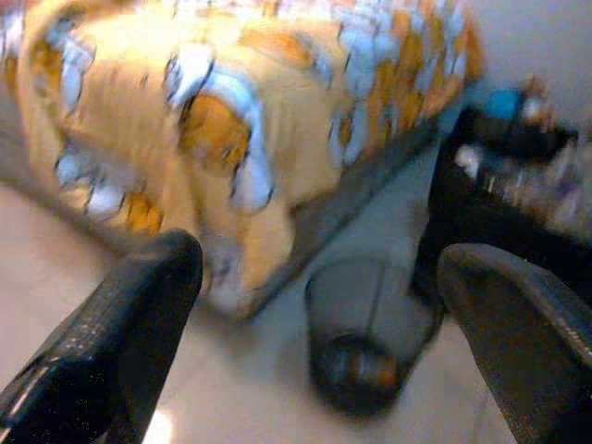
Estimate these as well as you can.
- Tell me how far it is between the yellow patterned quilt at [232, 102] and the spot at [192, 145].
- The distance is about 97 millimetres.
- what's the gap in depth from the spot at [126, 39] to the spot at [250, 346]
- 224 millimetres, approximately.
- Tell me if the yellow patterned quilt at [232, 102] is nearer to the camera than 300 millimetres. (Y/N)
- N
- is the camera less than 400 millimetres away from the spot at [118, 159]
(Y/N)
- N
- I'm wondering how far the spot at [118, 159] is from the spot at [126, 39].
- About 215 millimetres, straight-line.
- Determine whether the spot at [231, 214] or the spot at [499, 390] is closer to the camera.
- The spot at [499, 390] is closer.
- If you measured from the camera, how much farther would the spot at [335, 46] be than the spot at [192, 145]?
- It's 160 millimetres farther away.
